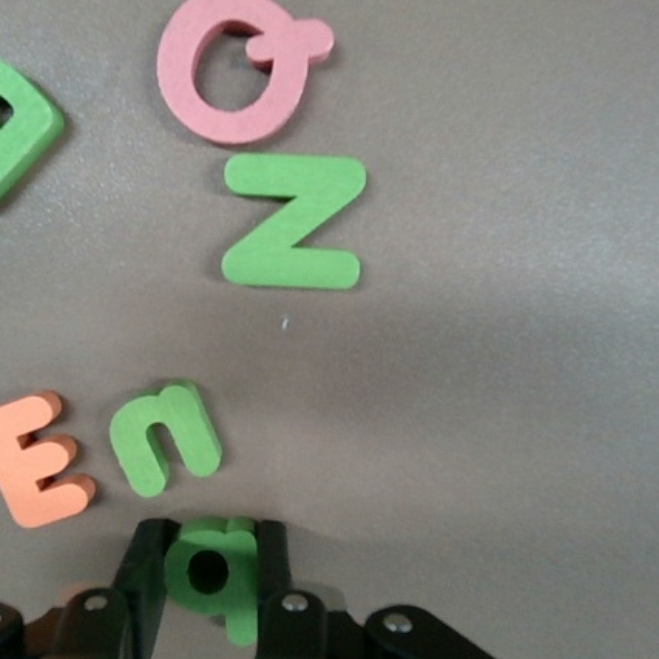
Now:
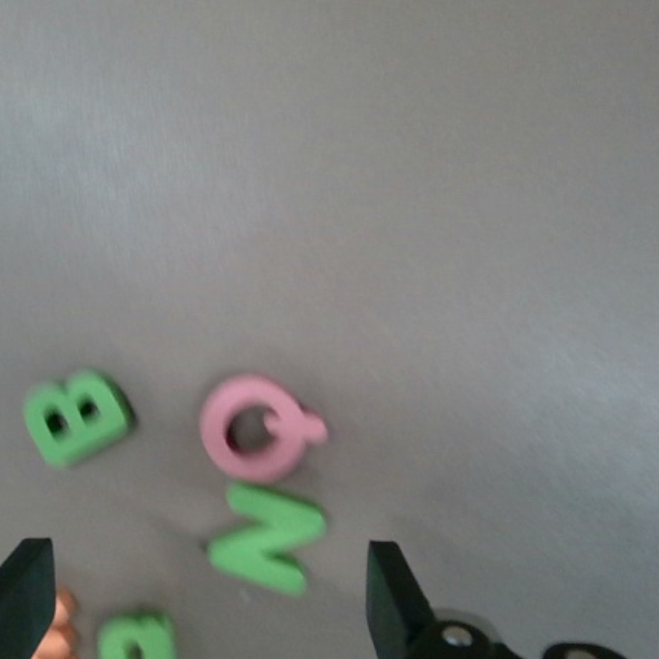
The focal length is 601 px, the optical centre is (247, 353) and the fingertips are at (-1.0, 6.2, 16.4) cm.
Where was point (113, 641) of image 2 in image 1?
[127, 430]
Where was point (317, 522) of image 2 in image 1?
[355, 172]
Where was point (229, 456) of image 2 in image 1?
[212, 117]
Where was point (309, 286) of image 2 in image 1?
out of view
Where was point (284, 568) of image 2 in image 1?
[327, 256]
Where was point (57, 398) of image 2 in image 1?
out of view
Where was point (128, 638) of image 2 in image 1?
[147, 420]
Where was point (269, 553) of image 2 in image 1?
[302, 239]
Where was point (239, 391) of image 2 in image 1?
[202, 16]
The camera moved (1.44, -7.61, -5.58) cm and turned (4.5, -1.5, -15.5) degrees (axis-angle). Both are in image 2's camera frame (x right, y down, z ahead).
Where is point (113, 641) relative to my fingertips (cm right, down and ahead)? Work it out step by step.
In image 1: (127, 430)
Lens distortion: small
With the camera's turn undone = (127, 430) rotated by (-4.5, 1.5, 15.5) degrees = (119, 444)
Parallax in y = 444 - 641 = -197 px
Pixels from centre = 444 - 353 = 91 px
Depth = (focal length * move down - pixels from centre * move ahead) / parallax = (601 * (-7.61) - 91 * (-5.58)) / (-197) = (-4573.61 - (-507.78)) / (-197) = -4065.83 / (-197) = 20.6 cm
Right of the camera = (x - centre x) * depth / focal length = (113 - 247) * 20.6 / 601 = -4.6 cm
Down from the camera = (y - centre y) * depth / focal length = (641 - 353) * 20.6 / 601 = 9.9 cm
Offset = (right, down, depth) - fingertips = (-4.6, 9.9, 20.6) - (-1.0, 6.2, 16.4) = (-3.6, 3.7, 4.2) cm
Between the fingers? no
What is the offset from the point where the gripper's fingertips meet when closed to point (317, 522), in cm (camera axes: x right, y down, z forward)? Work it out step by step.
In image 1: (355, 172)
Lens distortion: small
With the camera's turn undone = (355, 172) rotated by (-4.5, 1.5, 15.5) degrees = (407, 258)
Parallax in y = 258 - 522 = -264 px
Pixels from centre = 258 - 353 = -95 px
Depth = (focal length * move down - pixels from centre * move ahead) / parallax = (601 * (-7.61) - (-95) * (-5.58)) / (-264) = (-4573.61 - 530.1) / (-264) = -5103.71 / (-264) = 19.3 cm
Right of the camera = (x - centre x) * depth / focal length = (317 - 247) * 19.3 / 601 = 2.2 cm
Down from the camera = (y - centre y) * depth / focal length = (522 - 353) * 19.3 / 601 = 5.4 cm
Offset = (right, down, depth) - fingertips = (2.2, 5.4, 19.3) - (-1.0, 6.2, 16.4) = (3.2, -0.8, 2.9) cm
Between the fingers? no
